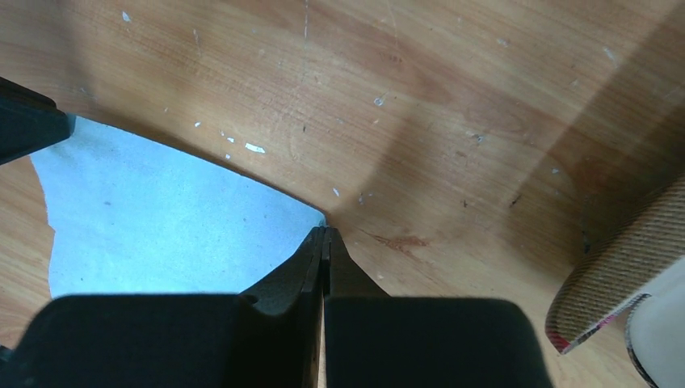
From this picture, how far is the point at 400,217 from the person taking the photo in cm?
14.4

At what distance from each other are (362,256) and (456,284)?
0.140 ft

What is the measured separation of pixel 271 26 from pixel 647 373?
0.19 metres

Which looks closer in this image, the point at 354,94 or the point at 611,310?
the point at 611,310

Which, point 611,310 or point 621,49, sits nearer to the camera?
point 611,310

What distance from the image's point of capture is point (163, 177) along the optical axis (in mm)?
155

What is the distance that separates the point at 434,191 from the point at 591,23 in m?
0.07

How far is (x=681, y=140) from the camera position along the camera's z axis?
0.377ft

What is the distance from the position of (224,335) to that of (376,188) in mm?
113

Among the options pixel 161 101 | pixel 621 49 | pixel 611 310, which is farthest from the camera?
pixel 161 101

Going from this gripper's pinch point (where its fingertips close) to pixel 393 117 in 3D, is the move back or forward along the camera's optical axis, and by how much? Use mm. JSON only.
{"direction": "back", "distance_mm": 20}

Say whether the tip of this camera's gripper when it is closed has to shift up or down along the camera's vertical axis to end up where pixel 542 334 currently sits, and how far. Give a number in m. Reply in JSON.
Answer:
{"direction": "down", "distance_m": 0.043}

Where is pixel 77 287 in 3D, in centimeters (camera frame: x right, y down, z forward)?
(-14.8, 5.4, 19.4)

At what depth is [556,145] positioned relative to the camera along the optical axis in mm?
123

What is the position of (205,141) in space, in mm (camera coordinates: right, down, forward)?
(-57, -22, 147)

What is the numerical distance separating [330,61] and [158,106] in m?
0.08

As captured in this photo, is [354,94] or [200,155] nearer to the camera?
[354,94]

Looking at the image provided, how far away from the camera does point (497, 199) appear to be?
0.437ft

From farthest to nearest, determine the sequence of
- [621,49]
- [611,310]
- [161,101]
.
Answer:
[161,101]
[621,49]
[611,310]

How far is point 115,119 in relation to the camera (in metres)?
0.15

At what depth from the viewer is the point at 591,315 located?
0.297ft

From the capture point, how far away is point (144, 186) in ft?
0.52

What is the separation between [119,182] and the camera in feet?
0.52

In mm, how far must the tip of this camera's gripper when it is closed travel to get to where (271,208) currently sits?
27

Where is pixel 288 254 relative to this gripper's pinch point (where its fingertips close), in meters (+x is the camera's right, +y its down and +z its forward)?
(-0.017, 0.009, 0.010)

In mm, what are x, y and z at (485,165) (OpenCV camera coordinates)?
(55, -10, 130)

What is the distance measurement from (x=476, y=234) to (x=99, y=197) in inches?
6.81
